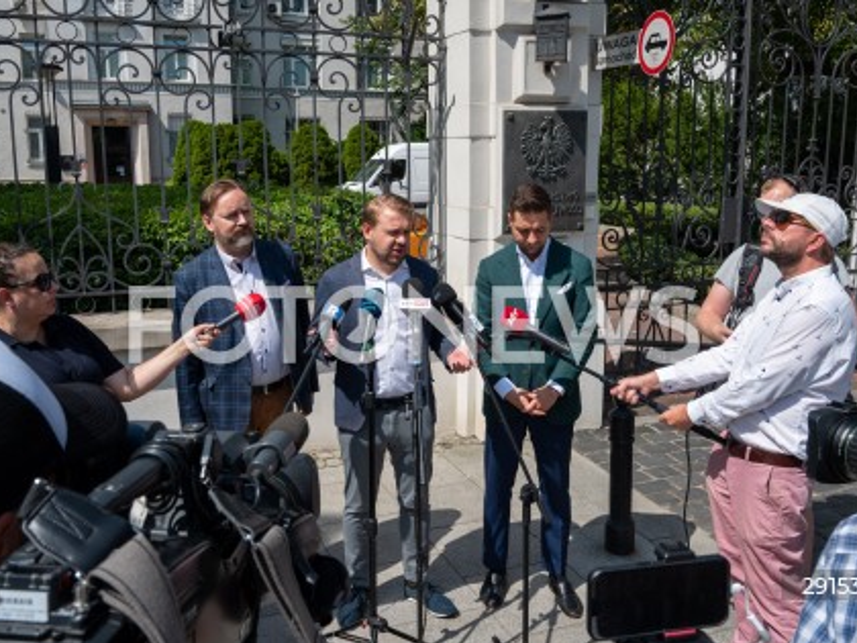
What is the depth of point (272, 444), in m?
1.800
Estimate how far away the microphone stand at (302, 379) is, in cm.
335.6
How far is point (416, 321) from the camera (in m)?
3.416
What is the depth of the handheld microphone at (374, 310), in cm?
332.2
